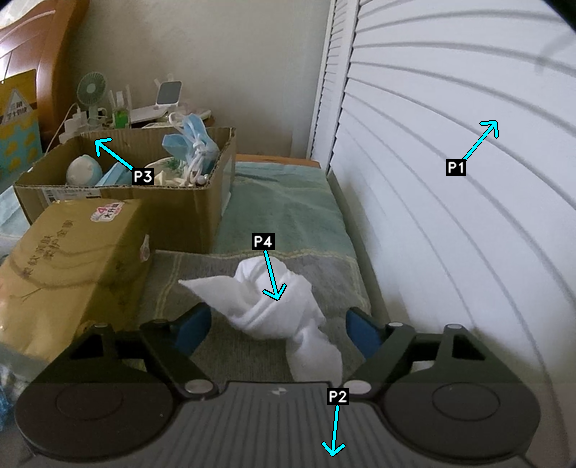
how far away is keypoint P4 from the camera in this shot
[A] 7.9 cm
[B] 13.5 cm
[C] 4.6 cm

[B]

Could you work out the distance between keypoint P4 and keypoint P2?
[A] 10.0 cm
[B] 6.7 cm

[A]

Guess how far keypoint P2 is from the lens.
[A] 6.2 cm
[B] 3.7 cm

[B]

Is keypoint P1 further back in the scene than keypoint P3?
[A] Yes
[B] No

[B]

